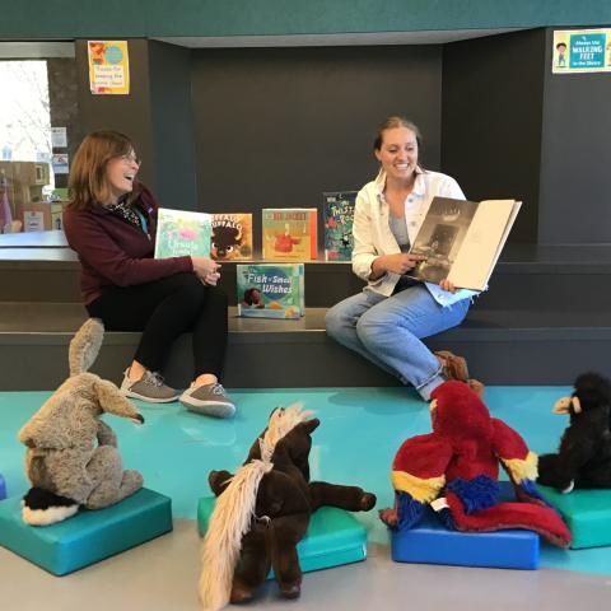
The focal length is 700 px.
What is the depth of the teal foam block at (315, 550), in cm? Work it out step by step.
Endpoints: (198, 529), (367, 544)
Real span ≈ 34.3 cm
Span in the image = √((367 - 198)² + (544 - 529)²) = 170 px
Depth = focal length · real span / span in the image = 700 · 34.3 / 170 = 141.2 cm
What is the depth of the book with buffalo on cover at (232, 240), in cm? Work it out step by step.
Endpoints: (232, 213), (232, 261)
Real span ≈ 22.2 cm
Span in the image = 261 - 213 = 48 px
Depth = focal length · real span / span in the image = 700 · 22.2 / 48 = 323.8 cm
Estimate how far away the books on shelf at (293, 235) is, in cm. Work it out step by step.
Endpoints: (261, 235), (317, 235)
Real span ≈ 25.3 cm
Span in the image = 317 - 261 = 56 px
Depth = focal length · real span / span in the image = 700 · 25.3 / 56 = 316.2 cm
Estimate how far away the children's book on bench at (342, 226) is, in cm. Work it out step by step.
Endpoints: (340, 192), (336, 261)
Real span ≈ 31.6 cm
Span in the image = √((340 - 336)² + (261 - 192)²) = 69 px
Depth = focal length · real span / span in the image = 700 · 31.6 / 69 = 320.6 cm
